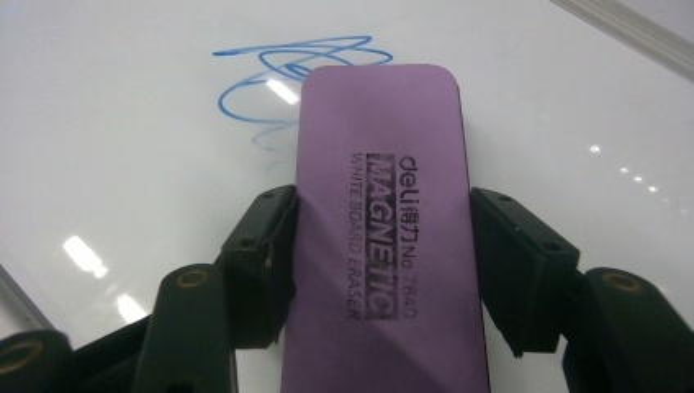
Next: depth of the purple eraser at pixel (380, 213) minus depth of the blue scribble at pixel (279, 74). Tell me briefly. Around -2.3 in, I think.
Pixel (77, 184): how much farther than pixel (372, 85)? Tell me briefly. By about 1.3 in.
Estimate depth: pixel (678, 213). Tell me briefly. Approximately 5.2 in.
